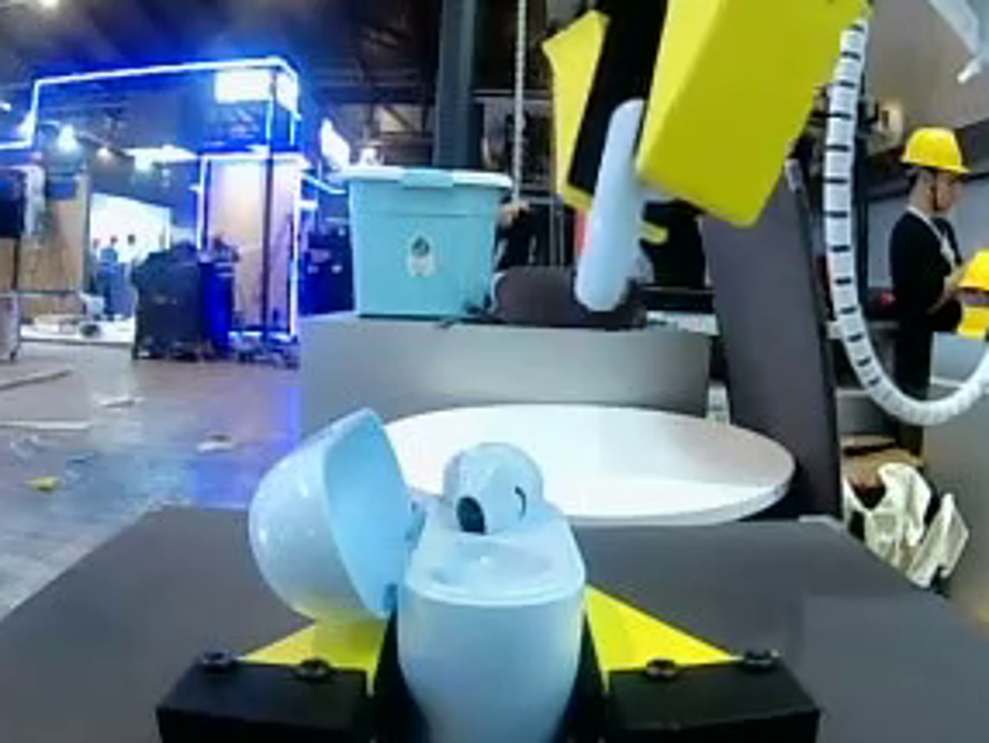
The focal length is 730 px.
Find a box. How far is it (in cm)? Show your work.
Pixel: (427, 226)
Edge pixels: (428, 171), (428, 316)
Size in pixels = 316 - 171 = 145 px
Actual size ≈ 29.9 cm
Distance from the camera = focal length * actual size / size in pixels = 730 * 29.9 / 145 = 150.5 cm
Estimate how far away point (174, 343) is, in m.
5.883
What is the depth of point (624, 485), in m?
0.894
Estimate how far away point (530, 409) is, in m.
1.380
